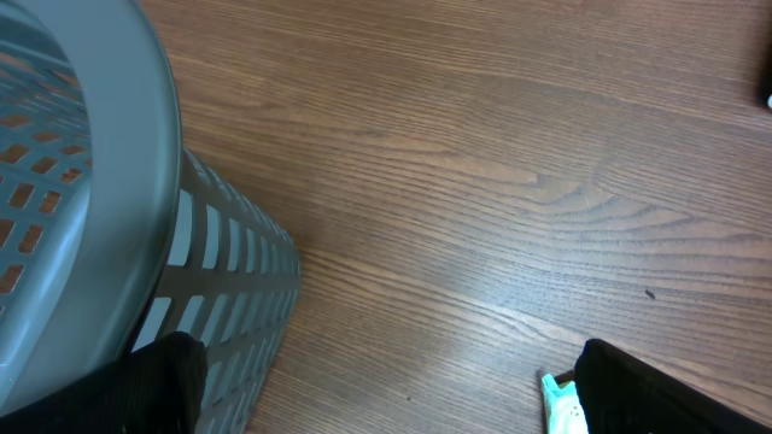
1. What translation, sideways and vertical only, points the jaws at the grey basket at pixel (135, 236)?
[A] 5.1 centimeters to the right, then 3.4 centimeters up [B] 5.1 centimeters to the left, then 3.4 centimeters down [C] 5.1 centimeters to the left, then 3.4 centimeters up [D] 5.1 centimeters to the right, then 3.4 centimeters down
[C] 5.1 centimeters to the left, then 3.4 centimeters up
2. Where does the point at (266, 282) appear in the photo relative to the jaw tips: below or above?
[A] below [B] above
[B] above
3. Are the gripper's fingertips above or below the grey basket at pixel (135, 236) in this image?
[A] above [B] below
[B] below
